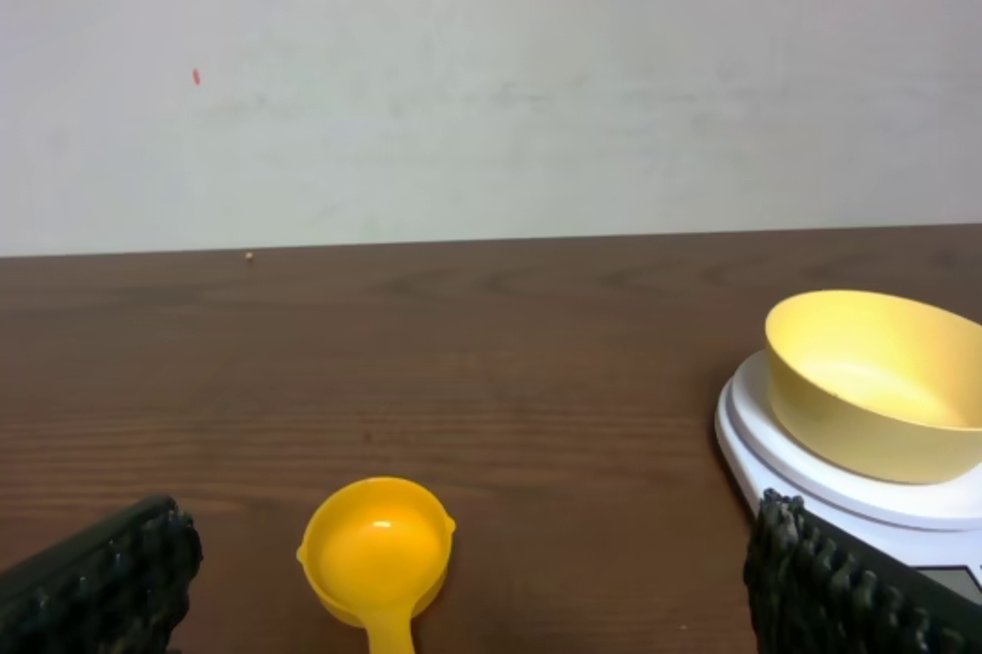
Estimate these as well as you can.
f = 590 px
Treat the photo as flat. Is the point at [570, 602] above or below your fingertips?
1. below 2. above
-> 1
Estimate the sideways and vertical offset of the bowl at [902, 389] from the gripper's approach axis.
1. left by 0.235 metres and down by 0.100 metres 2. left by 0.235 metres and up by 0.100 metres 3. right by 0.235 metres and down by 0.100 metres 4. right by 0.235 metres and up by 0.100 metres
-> 3
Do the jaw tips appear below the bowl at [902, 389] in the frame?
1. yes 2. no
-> 1
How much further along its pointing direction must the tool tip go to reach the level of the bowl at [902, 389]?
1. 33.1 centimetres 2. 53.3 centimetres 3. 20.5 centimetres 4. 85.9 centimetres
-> 3
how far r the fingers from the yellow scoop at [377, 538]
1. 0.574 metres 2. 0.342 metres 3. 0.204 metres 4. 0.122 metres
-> 3
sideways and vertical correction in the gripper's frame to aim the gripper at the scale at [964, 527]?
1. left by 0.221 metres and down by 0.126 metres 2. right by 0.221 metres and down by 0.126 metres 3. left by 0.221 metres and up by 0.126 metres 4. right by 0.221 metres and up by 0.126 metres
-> 2
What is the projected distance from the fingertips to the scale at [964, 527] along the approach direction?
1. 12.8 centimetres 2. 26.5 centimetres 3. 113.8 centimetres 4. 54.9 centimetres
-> 1
